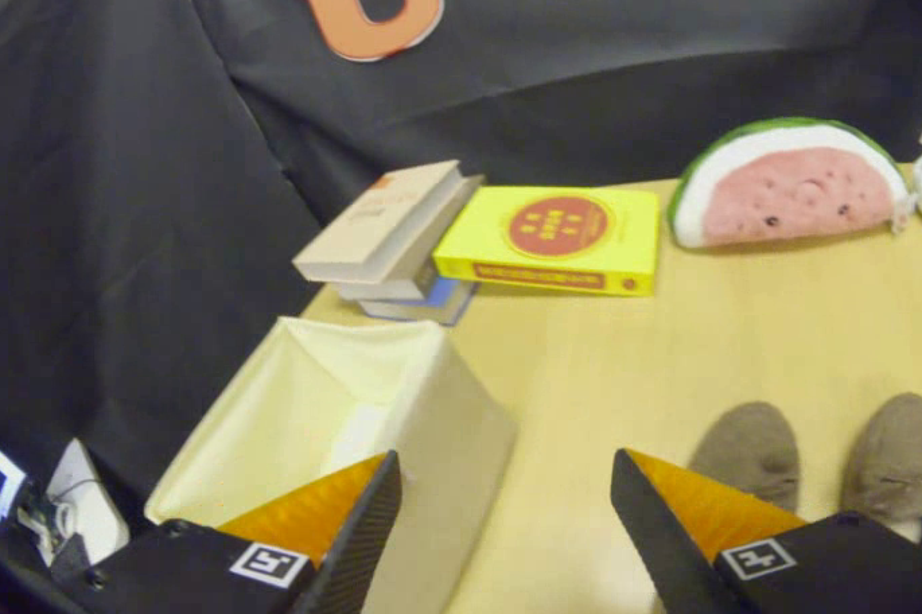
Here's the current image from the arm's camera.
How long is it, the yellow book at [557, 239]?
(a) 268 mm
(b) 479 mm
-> (a) 268 mm
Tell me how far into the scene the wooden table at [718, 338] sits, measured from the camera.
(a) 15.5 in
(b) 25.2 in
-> (a) 15.5 in
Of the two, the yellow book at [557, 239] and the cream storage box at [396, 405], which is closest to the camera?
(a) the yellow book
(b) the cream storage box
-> (b) the cream storage box
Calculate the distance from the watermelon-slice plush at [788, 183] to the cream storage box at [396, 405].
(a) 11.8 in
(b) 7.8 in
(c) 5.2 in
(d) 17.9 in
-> (d) 17.9 in
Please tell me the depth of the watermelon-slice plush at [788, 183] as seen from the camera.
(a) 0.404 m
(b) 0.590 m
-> (a) 0.404 m
